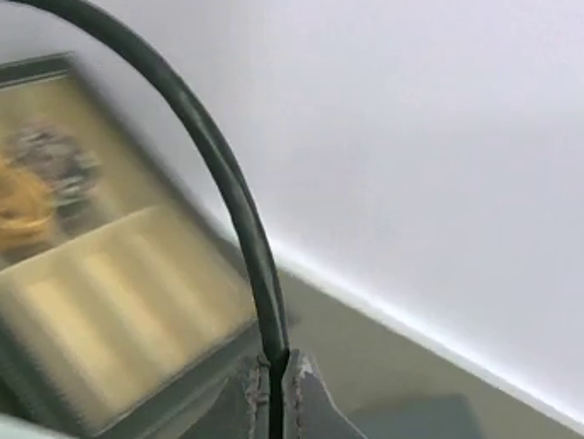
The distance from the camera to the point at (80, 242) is 53.8 cm.
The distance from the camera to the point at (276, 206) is 72.3 cm.
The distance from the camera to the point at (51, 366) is 45.1 cm.
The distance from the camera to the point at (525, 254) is 71.4 cm.
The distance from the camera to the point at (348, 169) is 67.8 cm.
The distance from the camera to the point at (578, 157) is 63.0 cm.
